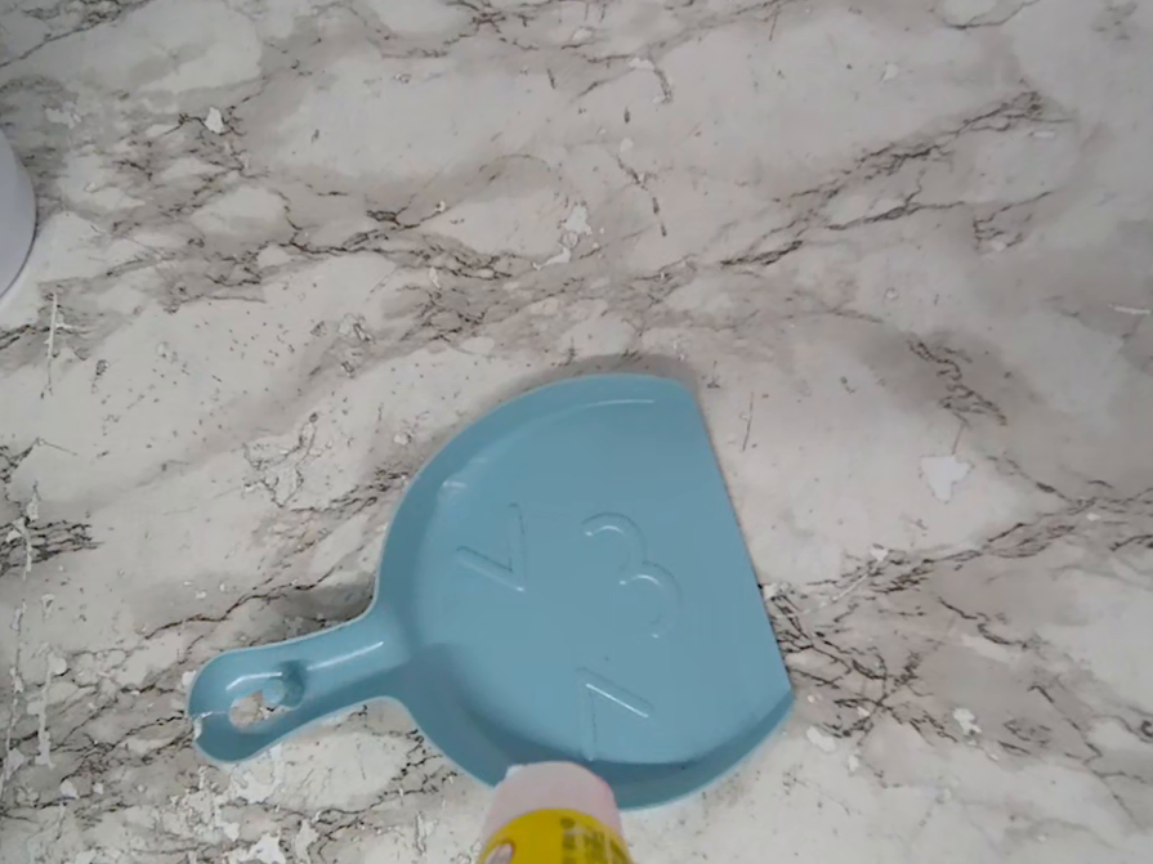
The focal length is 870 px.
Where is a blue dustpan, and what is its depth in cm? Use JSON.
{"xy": [559, 630], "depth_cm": 32.0}
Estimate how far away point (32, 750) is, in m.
0.360
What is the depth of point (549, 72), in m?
0.364
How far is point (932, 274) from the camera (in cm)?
31.5
